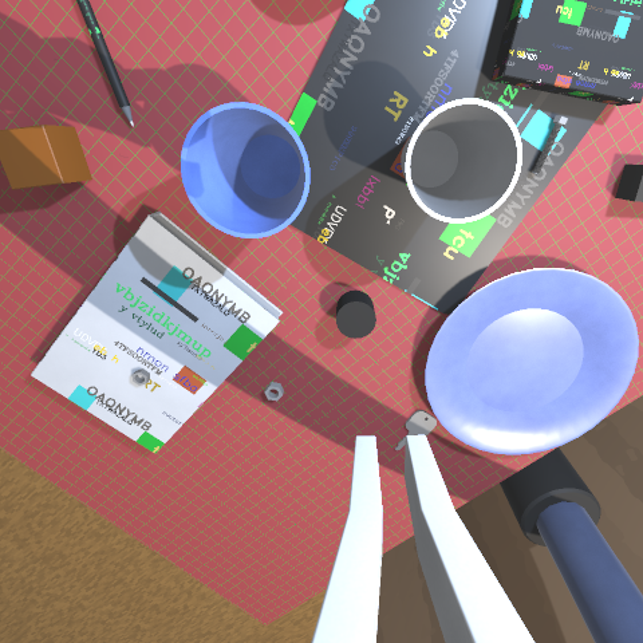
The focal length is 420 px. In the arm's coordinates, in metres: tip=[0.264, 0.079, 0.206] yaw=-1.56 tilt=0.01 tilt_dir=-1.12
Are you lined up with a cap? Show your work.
Cap: pixel (355, 314)
Going straight down, the gripper lands at: (356, 245)
Error right in the picture ≈ -0.003 m
Error up in the picture ≈ -0.054 m
Picture right, in the arm's axes = (cos(yaw), sin(yaw)) = (cos(-1.56), sin(-1.56)) = (0.011, -1.000)
Picture up, in the arm's axes = (-sin(yaw), cos(yaw)) = (1.000, 0.011)
Move = error right × picture right + error up × picture up = -0.003 × (0.011, -1.000) + (-0.054) × (1.000, 0.011) = (-0.054, 0.002) m
Target = tip + move = (0.264, 0.079) + (-0.054, 0.002) = (0.210, 0.081) m
Length of the move = √((-0.054)² + 0.002²) = 0.054 m
Lined up (within 0.02 m)? 0.054 ≥ 0.02, so no
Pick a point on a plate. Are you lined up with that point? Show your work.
Plate: pixel (532, 361)
Going straight down, the gripper lands at: (356, 245)
Error right in the picture ≈ 0.171 m
Error up in the picture ≈ -0.118 m
Picture right, in the arm's axes = (cos(yaw), sin(yaw)) = (cos(-1.56), sin(-1.56)) = (0.011, -1.000)
Picture up, in the arm's axes = (-sin(yaw), cos(yaw)) = (1.000, 0.011)
Move = error right × picture right + error up × picture up = 0.171 × (0.011, -1.000) + (-0.118) × (1.000, 0.011) = (-0.116, -0.172) m
Target = tip + move = (0.264, 0.079) + (-0.116, -0.172) = (0.148, -0.093) m
Length of the move = √((-0.116)² + (-0.172)²) = 0.207 m
Lined up (within 0.02 m)? 0.207 ≥ 0.02, so no
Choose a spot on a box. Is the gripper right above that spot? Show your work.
Box: pixel (584, 47)
Going straight down, the gripper lands at: (356, 245)
Error right in the picture ≈ 0.160 m
Error up in the picture ≈ 0.140 m
Picture right, in the arm's axes = (cos(yaw), sin(yaw)) = (cos(-1.56), sin(-1.56)) = (0.011, -1.000)
Picture up, in the arm's axes = (-sin(yaw), cos(yaw)) = (1.000, 0.011)
Move = error right × picture right + error up × picture up = 0.160 × (0.011, -1.000) + 0.140 × (1.000, 0.011) = (0.142, -0.158) m
Target = tip + move = (0.264, 0.079) + (0.142, -0.158) = (0.406, -0.079) m
Length of the move = √(0.142² + (-0.158)²) = 0.212 m
Lined up (within 0.02 m)? 0.212 ≥ 0.02, so no
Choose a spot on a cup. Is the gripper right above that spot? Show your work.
Cup: pixel (462, 160)
Going straight down, the gripper lands at: (356, 245)
Error right in the picture ≈ 0.084 m
Error up in the picture ≈ 0.069 m
Picture right, in the arm's axes = (cos(yaw), sin(yaw)) = (cos(-1.56), sin(-1.56)) = (0.011, -1.000)
Picture up, in the arm's axes = (-sin(yaw), cos(yaw)) = (1.000, 0.011)
Move = error right × picture right + error up × picture up = 0.084 × (0.011, -1.000) + 0.069 × (1.000, 0.011) = (0.070, -0.083) m
Target = tip + move = (0.264, 0.079) + (0.070, -0.083) = (0.334, -0.004) m
Length of the move = √(0.070² + (-0.083)²) = 0.109 m
Lined up (within 0.02 m)? 0.109 ≥ 0.02, so no
